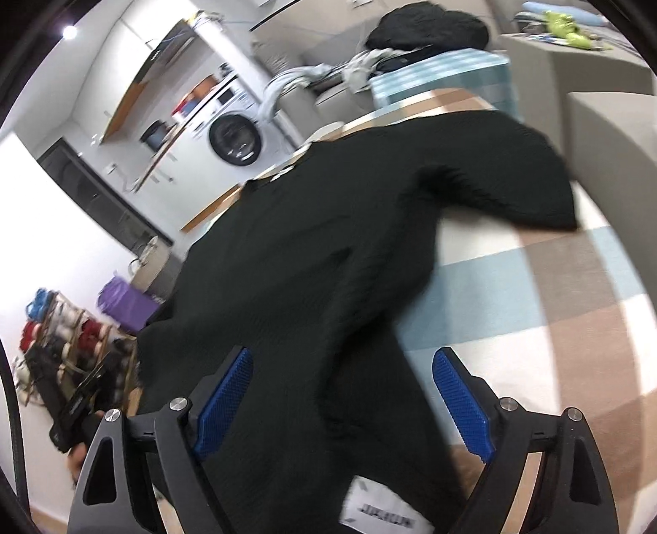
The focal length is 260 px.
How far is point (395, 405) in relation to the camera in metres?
0.128

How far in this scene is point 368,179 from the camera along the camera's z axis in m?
0.266

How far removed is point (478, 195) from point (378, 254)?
0.362 ft

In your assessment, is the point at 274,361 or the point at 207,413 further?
the point at 274,361

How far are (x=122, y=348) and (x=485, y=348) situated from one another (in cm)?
185.2

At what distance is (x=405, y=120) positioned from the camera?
0.342 metres

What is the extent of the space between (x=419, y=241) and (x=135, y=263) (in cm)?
195.9

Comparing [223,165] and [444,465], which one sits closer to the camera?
[444,465]

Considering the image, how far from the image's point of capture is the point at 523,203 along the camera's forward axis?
0.167 m

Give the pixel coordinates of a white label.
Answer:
(384,516)

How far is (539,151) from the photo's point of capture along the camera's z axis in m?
0.175

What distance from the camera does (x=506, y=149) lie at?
201 millimetres

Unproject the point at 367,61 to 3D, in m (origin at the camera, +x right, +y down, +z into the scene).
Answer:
(0.210, -1.214, 1.154)

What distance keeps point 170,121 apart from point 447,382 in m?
2.919

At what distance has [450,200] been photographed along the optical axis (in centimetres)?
21.8

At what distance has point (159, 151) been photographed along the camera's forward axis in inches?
75.54

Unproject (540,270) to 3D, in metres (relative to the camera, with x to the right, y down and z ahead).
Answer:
(0.152, -0.001, 0.141)

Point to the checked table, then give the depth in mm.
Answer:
[541, 312], 125 mm

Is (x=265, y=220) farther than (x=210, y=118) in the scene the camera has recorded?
No
